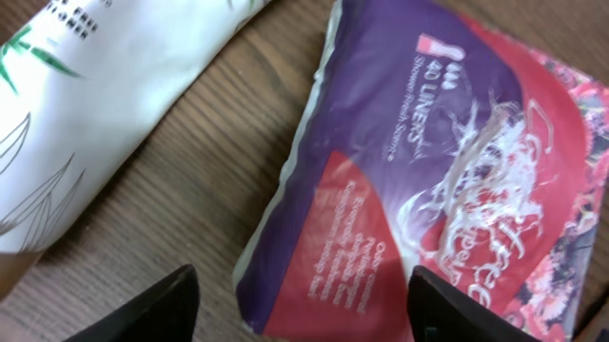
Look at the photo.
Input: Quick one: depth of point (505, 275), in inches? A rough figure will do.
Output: 4 inches.
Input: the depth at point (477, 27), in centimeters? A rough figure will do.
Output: About 11 centimeters from the camera.
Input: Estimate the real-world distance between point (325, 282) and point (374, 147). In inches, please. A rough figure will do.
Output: Around 2 inches, point to point.
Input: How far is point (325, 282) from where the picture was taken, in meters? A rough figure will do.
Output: 0.10 meters.
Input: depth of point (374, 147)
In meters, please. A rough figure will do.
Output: Point (374, 147) sits about 0.10 meters away.
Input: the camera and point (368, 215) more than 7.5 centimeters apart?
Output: Yes.
